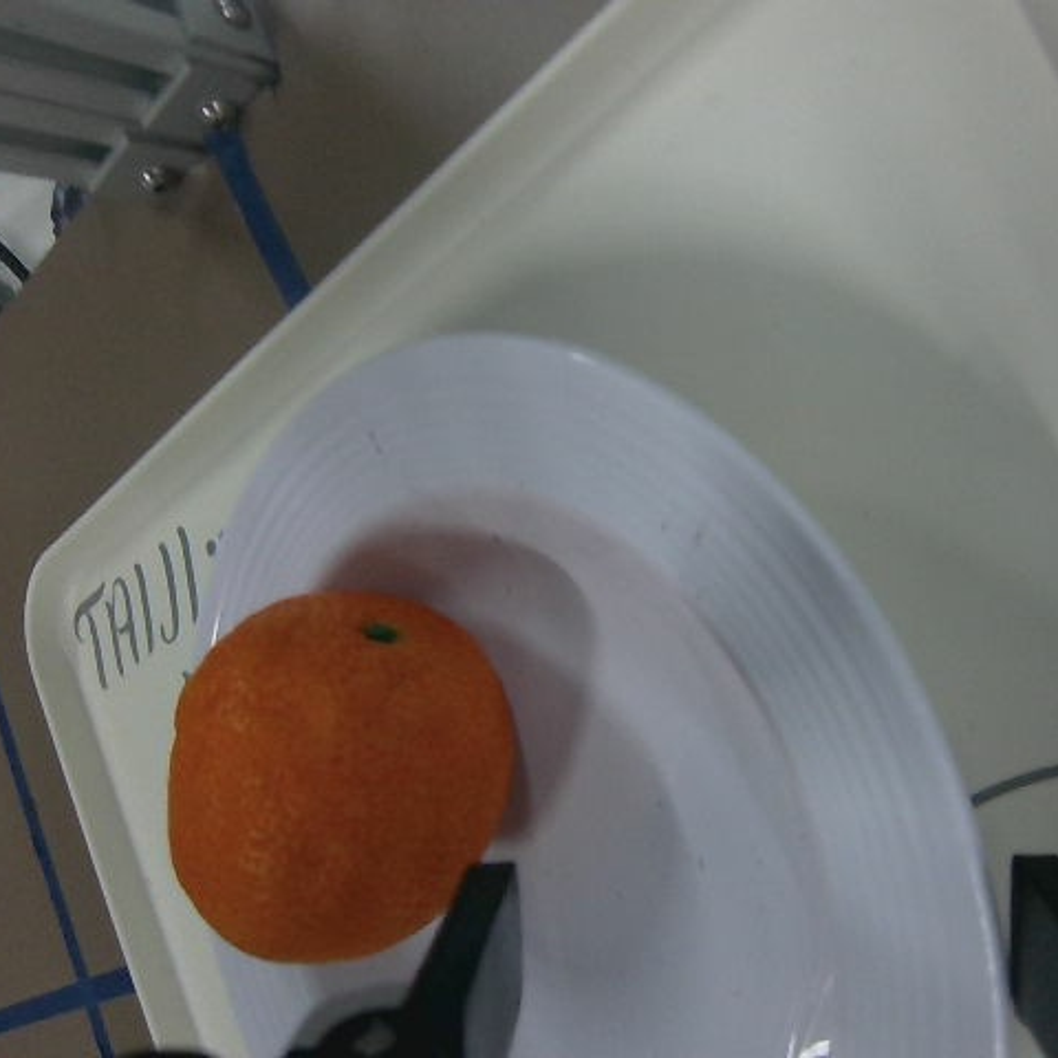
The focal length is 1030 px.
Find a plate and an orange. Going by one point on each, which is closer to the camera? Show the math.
Plate: pixel (739, 836), depth: about 21.8 cm
Orange: pixel (342, 759), depth: about 19.5 cm
Depths: 19.5 < 21.8
Closer to the camera: orange
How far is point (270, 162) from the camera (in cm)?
27.7
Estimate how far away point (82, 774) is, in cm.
34.4
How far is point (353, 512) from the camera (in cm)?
22.9
